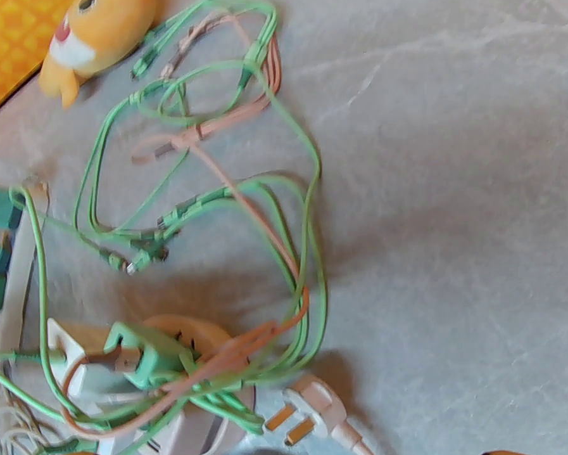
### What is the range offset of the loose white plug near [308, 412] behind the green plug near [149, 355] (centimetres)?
3.0

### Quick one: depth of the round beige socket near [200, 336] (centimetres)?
23.4

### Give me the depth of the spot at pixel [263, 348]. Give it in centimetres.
24.2

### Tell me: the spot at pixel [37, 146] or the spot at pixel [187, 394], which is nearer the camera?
spot at pixel [187, 394]

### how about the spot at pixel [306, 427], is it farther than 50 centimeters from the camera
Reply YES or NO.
NO

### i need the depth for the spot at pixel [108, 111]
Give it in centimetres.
41.1

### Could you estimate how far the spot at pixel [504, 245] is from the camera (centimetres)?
21.4

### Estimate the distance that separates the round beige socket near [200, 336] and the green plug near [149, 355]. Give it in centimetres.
4.9

